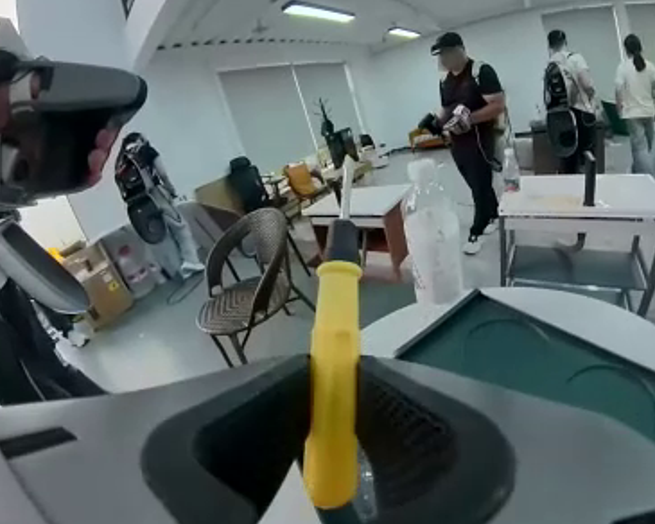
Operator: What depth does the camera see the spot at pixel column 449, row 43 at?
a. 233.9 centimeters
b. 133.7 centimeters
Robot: b
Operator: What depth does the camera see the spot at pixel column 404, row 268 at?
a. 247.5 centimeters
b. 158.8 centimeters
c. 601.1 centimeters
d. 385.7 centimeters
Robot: b
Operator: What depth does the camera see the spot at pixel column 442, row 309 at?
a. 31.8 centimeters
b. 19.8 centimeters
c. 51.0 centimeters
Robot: a
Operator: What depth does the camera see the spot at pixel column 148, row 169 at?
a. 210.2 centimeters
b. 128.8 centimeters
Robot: a
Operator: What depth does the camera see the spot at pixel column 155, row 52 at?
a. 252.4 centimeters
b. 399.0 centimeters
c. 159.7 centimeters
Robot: a
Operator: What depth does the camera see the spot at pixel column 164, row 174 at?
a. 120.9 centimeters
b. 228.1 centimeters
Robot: b
